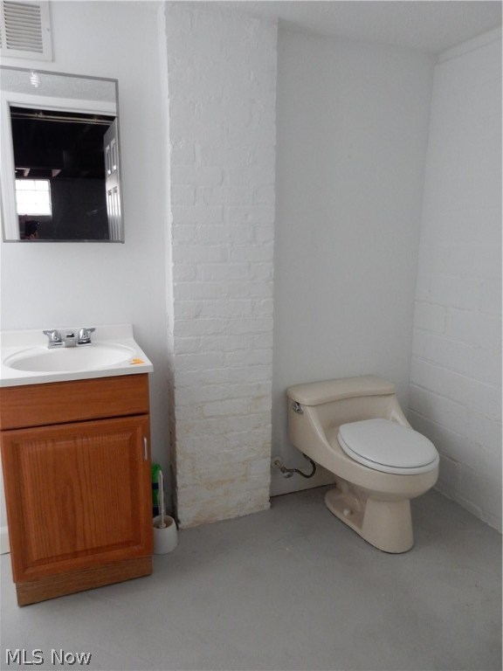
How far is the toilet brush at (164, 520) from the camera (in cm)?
191.5
